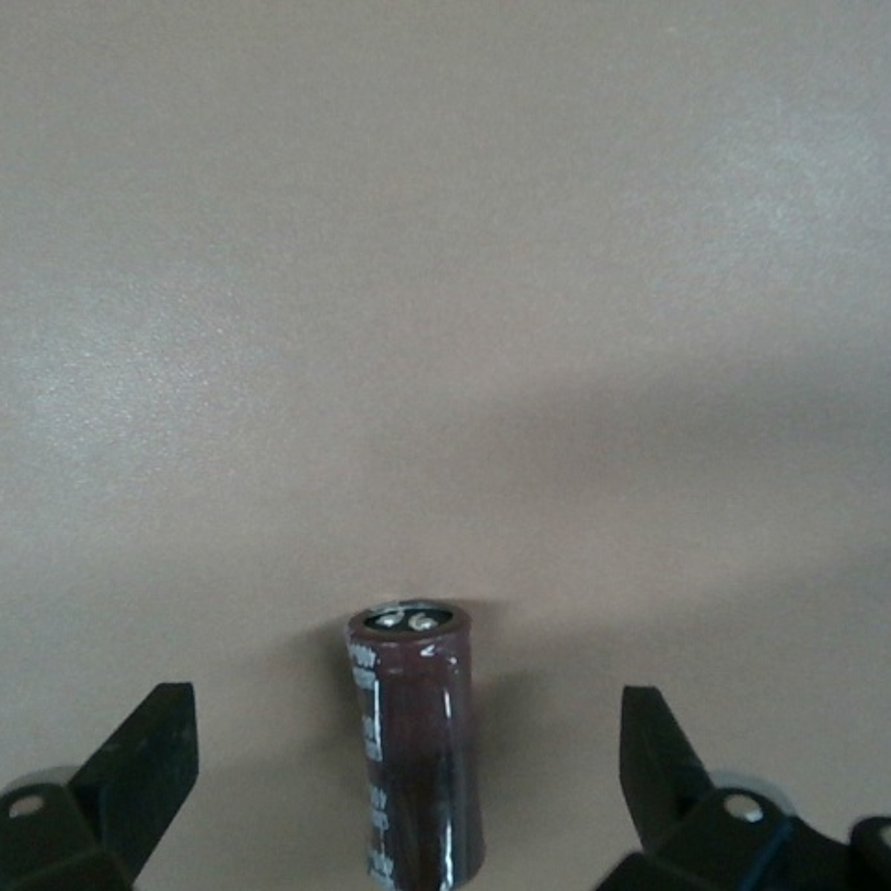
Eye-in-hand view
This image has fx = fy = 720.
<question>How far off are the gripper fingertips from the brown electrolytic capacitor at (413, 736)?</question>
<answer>5 millimetres</answer>
